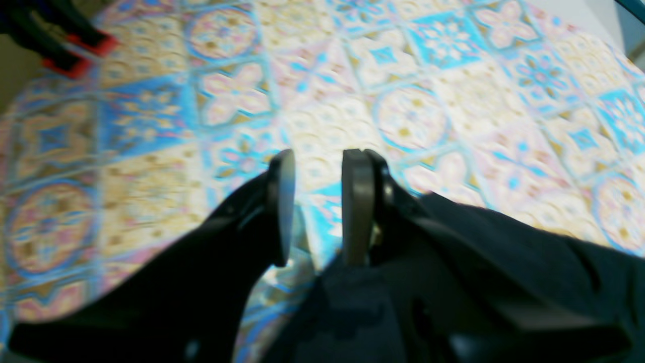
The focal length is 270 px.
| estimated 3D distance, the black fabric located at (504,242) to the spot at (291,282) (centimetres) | 18.8 |
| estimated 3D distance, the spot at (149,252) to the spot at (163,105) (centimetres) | 15.1 |
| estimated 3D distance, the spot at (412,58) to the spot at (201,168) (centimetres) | 26.9 |
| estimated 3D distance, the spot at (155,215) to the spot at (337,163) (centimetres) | 17.6 |
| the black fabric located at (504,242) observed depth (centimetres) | 23.8 |
